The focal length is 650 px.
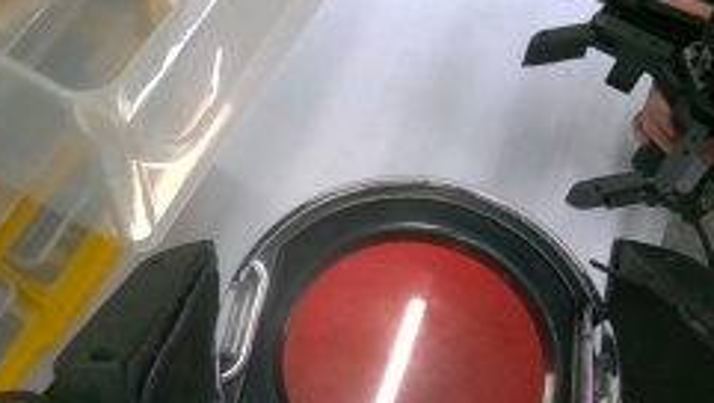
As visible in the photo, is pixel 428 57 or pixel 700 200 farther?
pixel 428 57

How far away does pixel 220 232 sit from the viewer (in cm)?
40.2

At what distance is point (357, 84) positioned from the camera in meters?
0.467

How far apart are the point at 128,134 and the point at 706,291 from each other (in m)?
0.106

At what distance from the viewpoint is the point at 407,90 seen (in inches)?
18.64

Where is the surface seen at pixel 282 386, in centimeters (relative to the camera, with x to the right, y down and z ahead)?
(-0.9, 2.4, 8.1)

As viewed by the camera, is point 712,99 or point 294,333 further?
point 712,99

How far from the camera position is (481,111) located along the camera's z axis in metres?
0.478

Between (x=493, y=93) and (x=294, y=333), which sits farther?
(x=493, y=93)

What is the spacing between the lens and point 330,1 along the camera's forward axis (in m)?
0.493

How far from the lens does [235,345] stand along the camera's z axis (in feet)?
0.269

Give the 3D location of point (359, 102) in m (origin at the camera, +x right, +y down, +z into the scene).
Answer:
(0.002, -0.070, 0.462)

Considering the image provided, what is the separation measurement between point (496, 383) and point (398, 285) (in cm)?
1.8

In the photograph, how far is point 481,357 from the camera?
0.273 ft

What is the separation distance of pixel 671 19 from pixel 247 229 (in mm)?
283

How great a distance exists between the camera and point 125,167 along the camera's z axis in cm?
13.9

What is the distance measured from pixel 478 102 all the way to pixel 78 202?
14.36 inches
